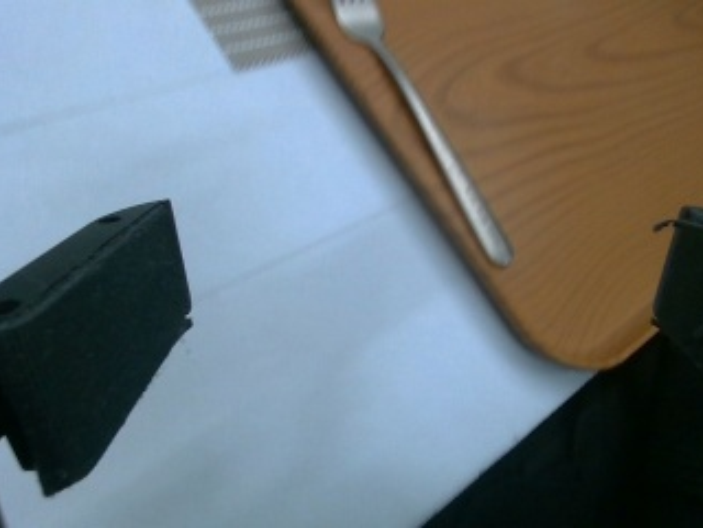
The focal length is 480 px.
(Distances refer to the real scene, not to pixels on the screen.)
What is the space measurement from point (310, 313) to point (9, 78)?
0.149 metres

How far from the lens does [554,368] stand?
194 millimetres

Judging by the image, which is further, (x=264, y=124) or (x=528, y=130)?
(x=528, y=130)

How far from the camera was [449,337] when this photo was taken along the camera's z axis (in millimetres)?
190

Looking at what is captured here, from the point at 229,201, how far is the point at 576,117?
0.628ft

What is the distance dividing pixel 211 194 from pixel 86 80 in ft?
0.236

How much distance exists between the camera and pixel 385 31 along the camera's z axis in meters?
0.249

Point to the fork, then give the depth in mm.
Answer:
(422, 122), 225 mm

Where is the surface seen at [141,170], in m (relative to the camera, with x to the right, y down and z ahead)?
(-0.081, -0.036, 0.192)

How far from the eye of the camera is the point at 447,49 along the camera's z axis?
0.830ft

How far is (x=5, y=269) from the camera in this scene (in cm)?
16.5

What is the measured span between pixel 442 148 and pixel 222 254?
111mm

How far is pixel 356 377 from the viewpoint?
17.5 centimetres

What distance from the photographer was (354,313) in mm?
186

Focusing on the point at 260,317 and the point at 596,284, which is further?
the point at 596,284

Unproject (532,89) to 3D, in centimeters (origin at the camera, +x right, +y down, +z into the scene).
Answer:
(10.0, -9.7, 25.6)

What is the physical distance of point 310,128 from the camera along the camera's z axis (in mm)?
218
